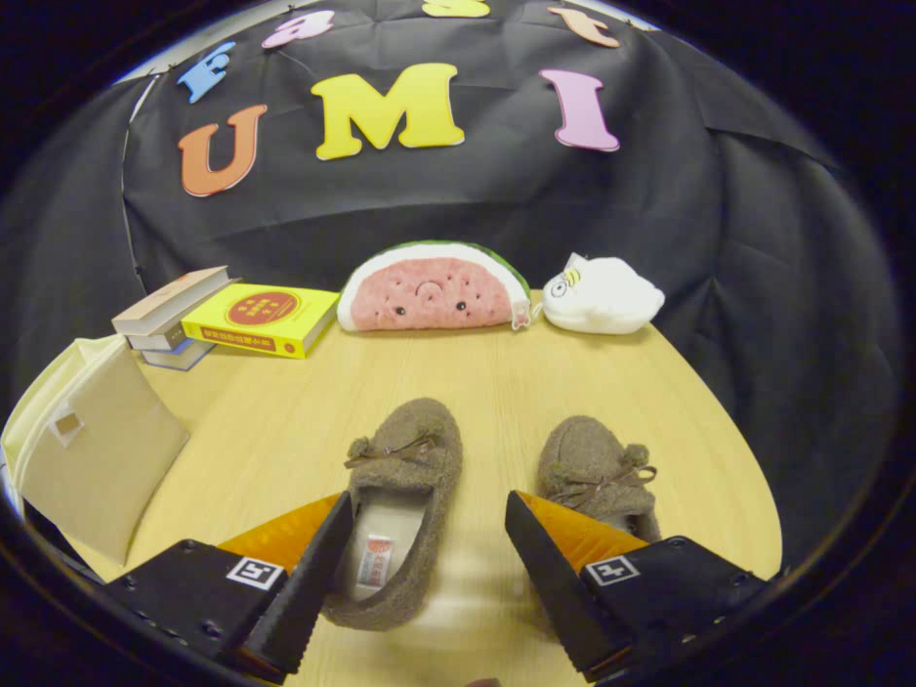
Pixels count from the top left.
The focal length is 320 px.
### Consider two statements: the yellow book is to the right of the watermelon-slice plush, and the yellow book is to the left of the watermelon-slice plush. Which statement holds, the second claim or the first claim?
the second claim

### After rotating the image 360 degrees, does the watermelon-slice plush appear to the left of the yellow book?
no

